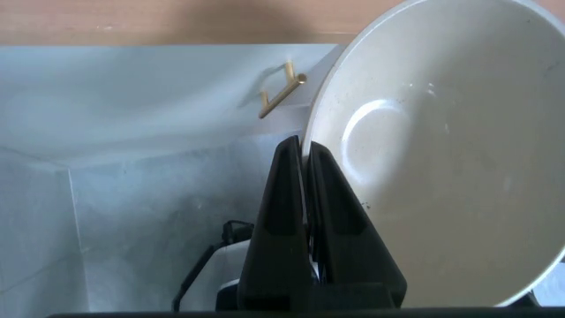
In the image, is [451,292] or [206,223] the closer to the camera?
[451,292]

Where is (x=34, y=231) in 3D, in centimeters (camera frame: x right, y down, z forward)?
(-47.4, 13.5, 54.3)

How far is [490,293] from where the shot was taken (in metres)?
0.133

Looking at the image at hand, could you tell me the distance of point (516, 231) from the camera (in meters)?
0.137

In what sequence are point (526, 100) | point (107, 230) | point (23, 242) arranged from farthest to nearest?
point (107, 230) > point (23, 242) > point (526, 100)

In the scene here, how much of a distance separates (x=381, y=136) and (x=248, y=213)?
2.743 feet

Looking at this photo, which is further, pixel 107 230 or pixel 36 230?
pixel 107 230

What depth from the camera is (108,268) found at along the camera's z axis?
30.80 inches

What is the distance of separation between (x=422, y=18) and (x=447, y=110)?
0.053 metres

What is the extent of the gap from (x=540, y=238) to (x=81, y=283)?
0.925m

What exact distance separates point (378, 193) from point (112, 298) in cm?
89.2

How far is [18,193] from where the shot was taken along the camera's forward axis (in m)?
0.499

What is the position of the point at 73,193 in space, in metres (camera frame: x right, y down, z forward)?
(-0.559, 0.084, 0.761)

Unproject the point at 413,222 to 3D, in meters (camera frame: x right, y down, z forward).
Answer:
(0.073, 0.034, 0.158)

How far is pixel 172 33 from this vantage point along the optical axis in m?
0.153

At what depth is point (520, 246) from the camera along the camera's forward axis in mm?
135

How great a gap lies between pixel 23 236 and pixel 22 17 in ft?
1.792

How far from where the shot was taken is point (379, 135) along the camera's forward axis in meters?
0.154

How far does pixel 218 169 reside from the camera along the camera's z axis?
3.007ft

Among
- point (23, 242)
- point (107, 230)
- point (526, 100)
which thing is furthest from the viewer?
point (107, 230)

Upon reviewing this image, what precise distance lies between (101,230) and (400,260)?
0.853m

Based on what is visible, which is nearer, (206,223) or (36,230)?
(36,230)

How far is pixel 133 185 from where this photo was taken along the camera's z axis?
0.823m
